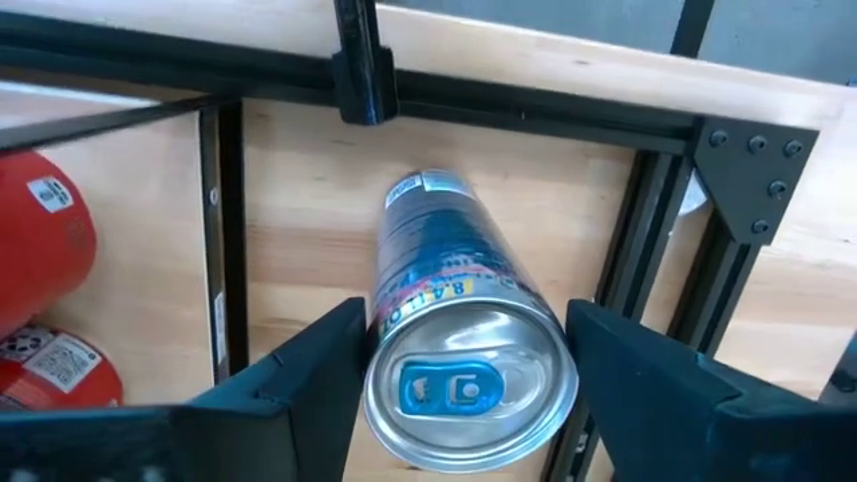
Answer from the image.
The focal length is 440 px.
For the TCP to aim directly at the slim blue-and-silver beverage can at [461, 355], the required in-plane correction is 0.5 cm to the left and 0.2 cm down.
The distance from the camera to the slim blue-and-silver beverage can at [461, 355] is 9.8 cm.
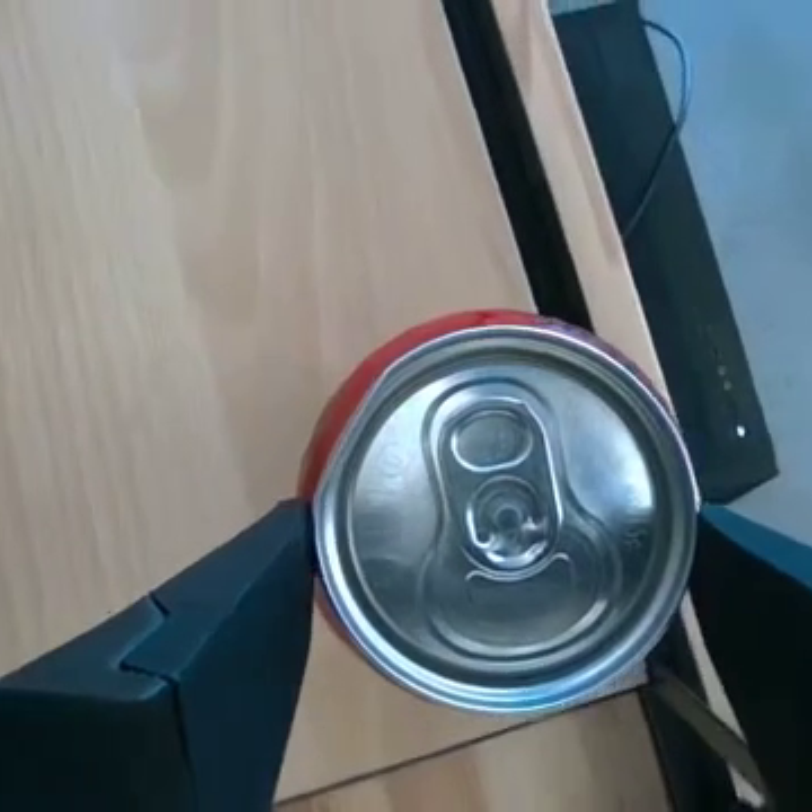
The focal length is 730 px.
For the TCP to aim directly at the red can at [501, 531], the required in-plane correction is 0.3 cm to the left and 0.5 cm up.
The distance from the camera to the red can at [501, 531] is 10.0 cm.
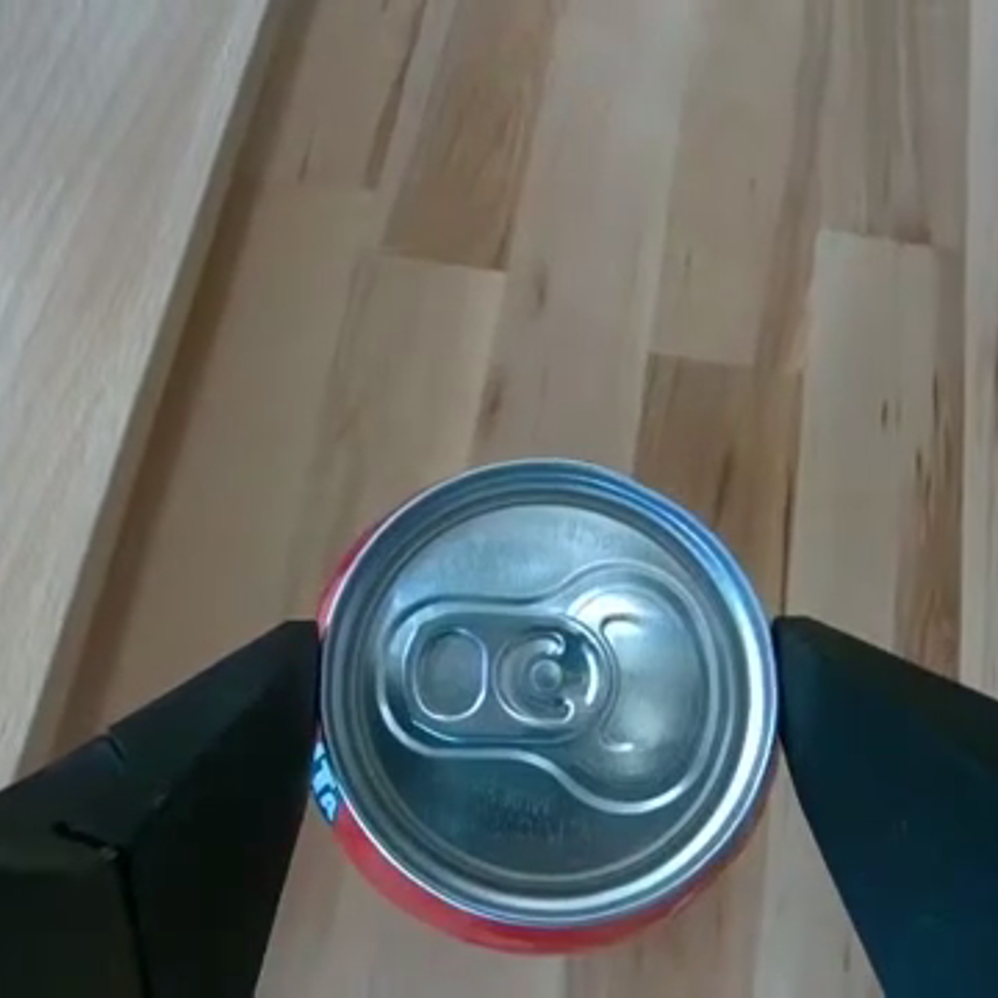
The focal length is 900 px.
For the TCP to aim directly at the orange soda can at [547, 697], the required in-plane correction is 0.1 cm to the left and 0.2 cm down.
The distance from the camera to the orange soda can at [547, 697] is 10.7 cm.
